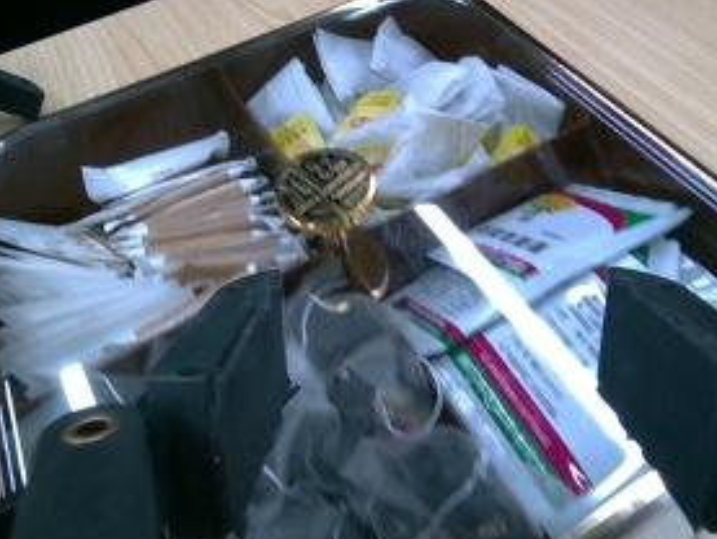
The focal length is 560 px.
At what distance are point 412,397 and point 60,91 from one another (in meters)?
0.33

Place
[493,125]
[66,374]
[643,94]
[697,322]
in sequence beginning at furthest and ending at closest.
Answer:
[643,94] → [493,125] → [66,374] → [697,322]

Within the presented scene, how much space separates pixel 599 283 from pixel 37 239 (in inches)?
8.76

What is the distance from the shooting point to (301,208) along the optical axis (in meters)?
0.18

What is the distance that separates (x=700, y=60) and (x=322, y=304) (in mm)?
291

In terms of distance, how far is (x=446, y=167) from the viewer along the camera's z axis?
0.749 ft

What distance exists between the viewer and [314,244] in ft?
0.68

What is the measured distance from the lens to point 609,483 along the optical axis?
15.4cm

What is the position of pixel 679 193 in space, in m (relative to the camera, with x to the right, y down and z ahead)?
(0.121, -0.029, 0.203)

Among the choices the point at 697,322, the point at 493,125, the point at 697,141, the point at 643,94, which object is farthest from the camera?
the point at 643,94

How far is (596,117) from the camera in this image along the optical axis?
22.8 cm

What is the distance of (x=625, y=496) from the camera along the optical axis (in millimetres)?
138

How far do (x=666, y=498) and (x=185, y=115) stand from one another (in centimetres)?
25.2

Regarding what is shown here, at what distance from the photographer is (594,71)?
328 mm

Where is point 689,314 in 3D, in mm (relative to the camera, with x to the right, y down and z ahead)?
(49, 7, 80)

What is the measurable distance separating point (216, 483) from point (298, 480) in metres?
0.09

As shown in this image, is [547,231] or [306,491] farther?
[547,231]

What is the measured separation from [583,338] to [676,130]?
18.4 cm

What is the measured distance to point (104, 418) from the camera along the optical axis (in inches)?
2.70

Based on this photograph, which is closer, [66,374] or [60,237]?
[66,374]

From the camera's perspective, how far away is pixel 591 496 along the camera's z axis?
6.01 inches

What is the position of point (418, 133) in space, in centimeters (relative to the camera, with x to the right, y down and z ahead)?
(2.6, -5.8, 23.8)

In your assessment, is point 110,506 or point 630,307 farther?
point 630,307
